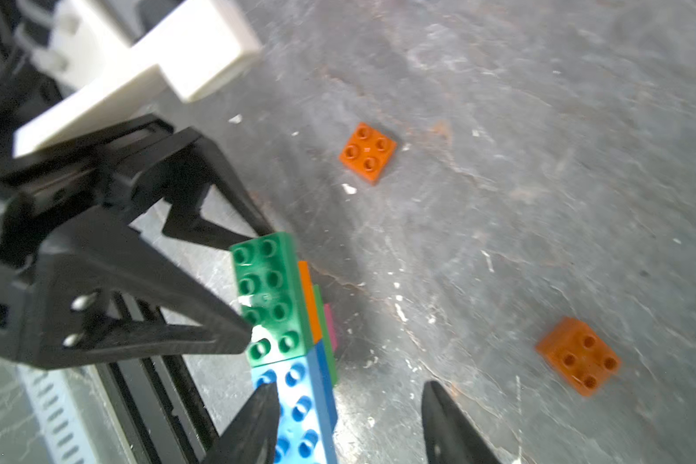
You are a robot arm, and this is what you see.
Query: Sideways distance, fingertips to the taller orange brick at [579, 356]? A rough figure will do. Answer in a sentence.
Result: Laterally, the taller orange brick at [579, 356] lies away from the gripper tips by 0.14 metres right.
Query: how far till the fingertips are even with the taller orange brick at [579, 356]
A rough figure will do. Answer in a sentence.
Result: Measured along the approach axis, the fingertips are short of the taller orange brick at [579, 356] by 0.07 metres.
